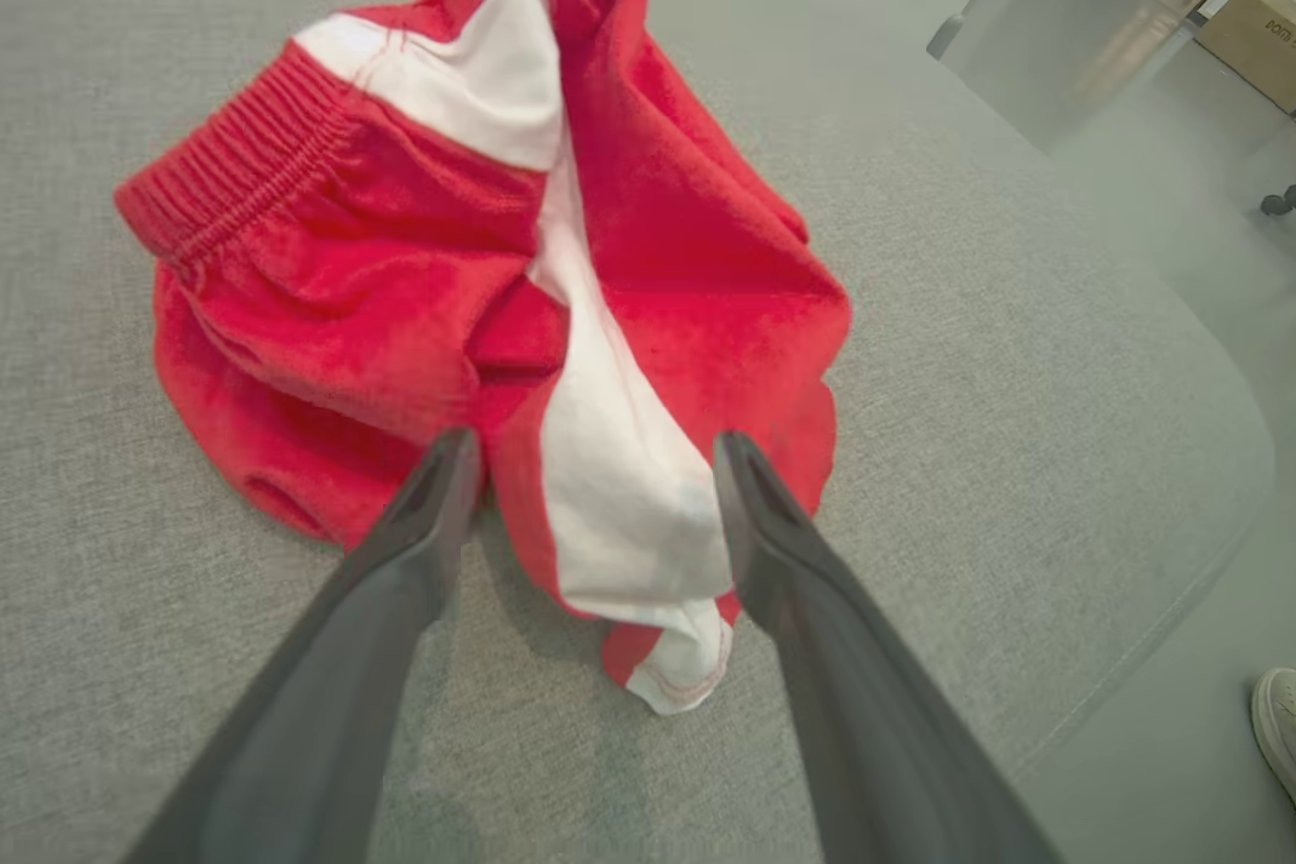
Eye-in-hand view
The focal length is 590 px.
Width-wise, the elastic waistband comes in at 1.9cm.
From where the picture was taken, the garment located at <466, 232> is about 12.9cm away.
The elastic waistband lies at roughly 11.0cm from the camera.
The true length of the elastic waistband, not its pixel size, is 5.0cm.
